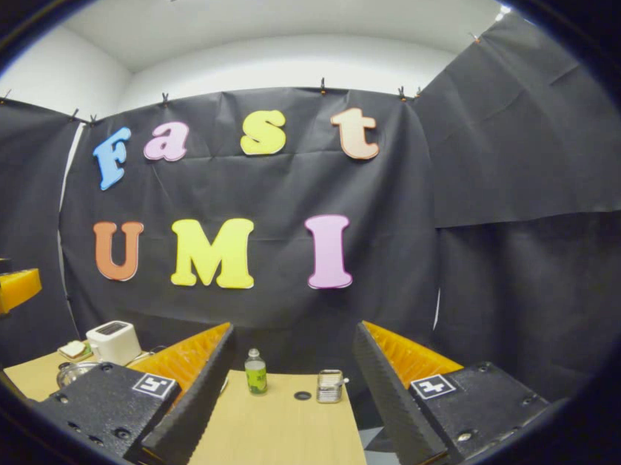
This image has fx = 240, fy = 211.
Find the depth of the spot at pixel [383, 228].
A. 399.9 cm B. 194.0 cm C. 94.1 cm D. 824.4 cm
C

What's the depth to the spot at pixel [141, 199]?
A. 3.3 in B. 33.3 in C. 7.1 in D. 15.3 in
B

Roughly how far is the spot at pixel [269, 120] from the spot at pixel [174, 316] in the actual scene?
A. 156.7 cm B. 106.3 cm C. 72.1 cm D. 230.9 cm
B

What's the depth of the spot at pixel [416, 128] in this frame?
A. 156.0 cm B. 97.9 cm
B

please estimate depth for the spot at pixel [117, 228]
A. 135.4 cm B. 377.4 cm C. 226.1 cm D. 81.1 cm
D

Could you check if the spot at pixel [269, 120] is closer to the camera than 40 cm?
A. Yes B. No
B

